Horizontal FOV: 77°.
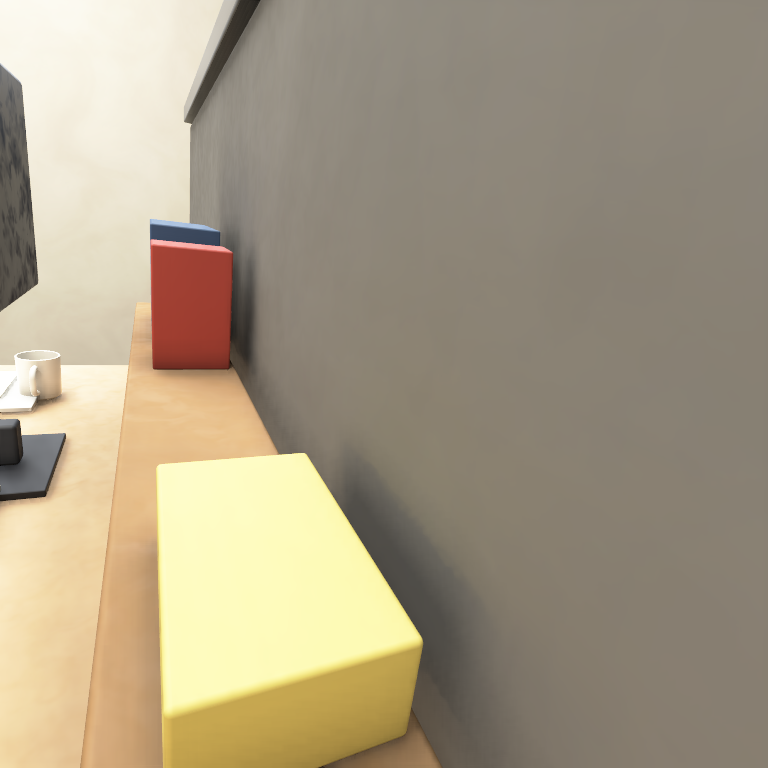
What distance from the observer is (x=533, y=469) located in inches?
7.32

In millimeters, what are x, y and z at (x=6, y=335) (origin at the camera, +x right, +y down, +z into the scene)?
(-2010, -258, 2575)

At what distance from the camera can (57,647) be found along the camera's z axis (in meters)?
0.484

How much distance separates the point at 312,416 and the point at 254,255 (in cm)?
33.2

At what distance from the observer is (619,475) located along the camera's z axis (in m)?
0.152

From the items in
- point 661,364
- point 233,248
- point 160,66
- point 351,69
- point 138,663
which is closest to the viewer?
point 661,364

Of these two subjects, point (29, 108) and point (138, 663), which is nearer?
point (138, 663)

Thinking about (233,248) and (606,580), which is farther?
(233,248)

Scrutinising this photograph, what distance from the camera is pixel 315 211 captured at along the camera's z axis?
1.390 feet

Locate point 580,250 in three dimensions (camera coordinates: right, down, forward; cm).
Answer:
(6.7, -4.5, 16.4)

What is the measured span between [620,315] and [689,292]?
0.86 inches

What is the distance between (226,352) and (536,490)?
58.0 centimetres

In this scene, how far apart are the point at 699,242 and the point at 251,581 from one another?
21.4cm

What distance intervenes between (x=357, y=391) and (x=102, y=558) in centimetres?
48.1

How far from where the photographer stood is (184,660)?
0.585 ft

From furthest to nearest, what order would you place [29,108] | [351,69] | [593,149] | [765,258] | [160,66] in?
[160,66] → [29,108] → [351,69] → [593,149] → [765,258]

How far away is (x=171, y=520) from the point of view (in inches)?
10.11

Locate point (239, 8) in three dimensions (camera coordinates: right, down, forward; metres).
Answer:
(-0.201, -0.522, 0.673)

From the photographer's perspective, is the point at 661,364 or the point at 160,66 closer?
the point at 661,364

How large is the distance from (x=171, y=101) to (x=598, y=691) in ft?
10.188

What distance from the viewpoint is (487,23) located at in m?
0.207

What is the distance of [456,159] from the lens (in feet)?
0.752

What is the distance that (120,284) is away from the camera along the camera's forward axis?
2.719 meters
